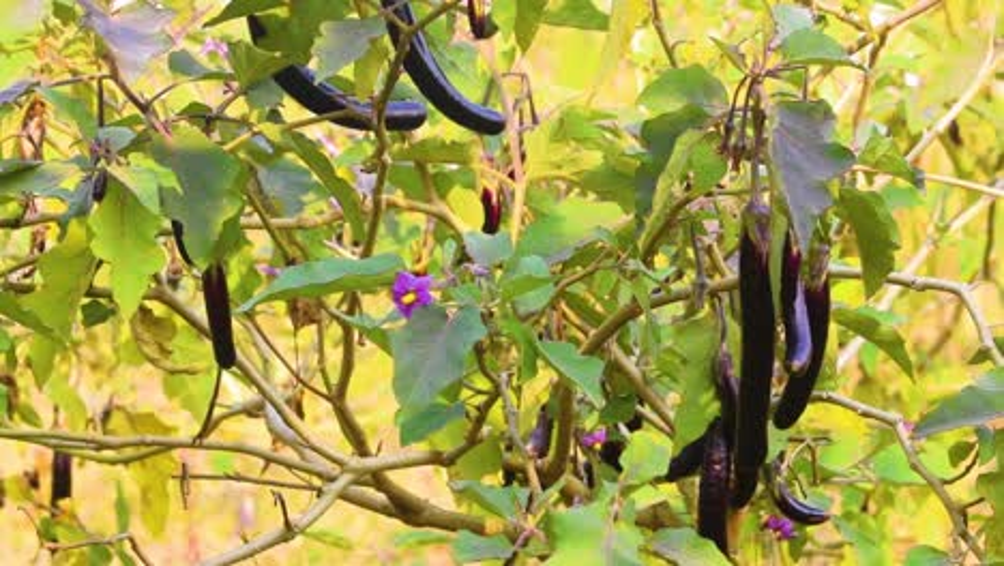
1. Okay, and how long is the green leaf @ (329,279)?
Around 0.14 m
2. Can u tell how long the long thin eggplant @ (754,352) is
Around 0.24 m
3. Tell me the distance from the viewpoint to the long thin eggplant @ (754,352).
Around 2.20 m
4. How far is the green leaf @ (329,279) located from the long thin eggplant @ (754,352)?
Around 0.36 m
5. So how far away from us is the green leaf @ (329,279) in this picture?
Around 2.31 m
